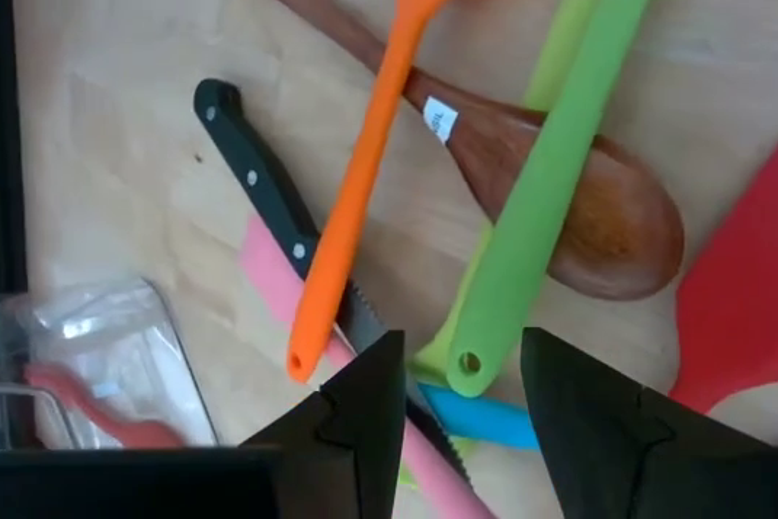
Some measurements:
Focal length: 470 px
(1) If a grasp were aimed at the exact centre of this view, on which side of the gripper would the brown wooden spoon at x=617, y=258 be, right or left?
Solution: Right.
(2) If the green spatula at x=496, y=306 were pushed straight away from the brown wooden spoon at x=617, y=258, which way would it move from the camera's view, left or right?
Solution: Left.
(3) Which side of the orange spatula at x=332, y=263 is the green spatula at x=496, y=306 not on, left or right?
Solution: Left.
